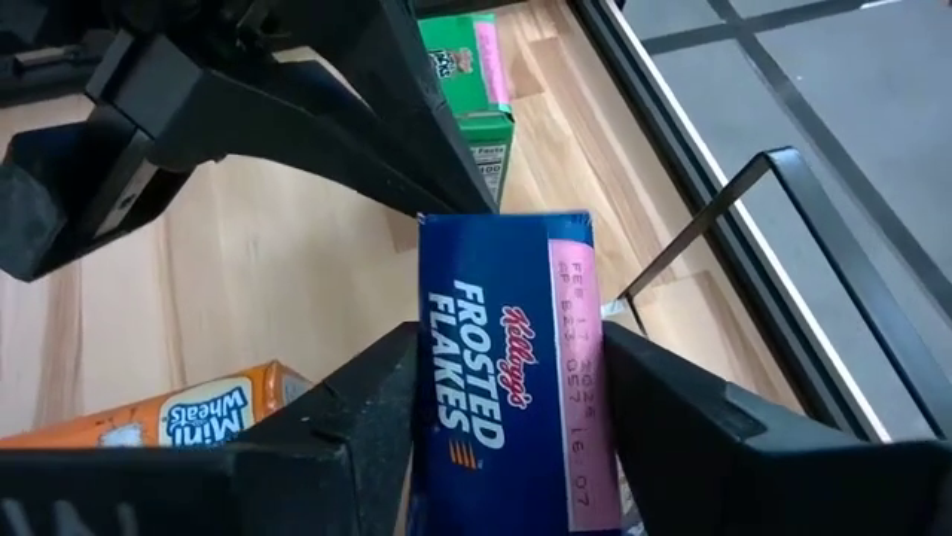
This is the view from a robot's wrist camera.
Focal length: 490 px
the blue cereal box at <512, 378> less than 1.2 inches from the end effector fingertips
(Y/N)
Y.
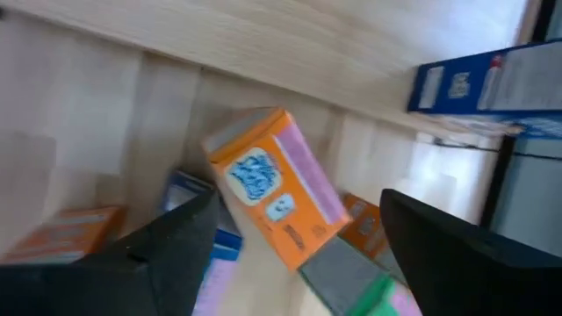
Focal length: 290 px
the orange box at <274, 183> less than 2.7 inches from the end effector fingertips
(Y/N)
Y.
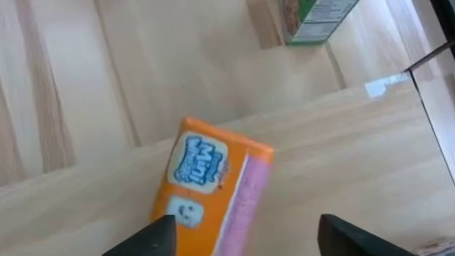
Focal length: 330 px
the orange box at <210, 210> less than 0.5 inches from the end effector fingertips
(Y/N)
N.
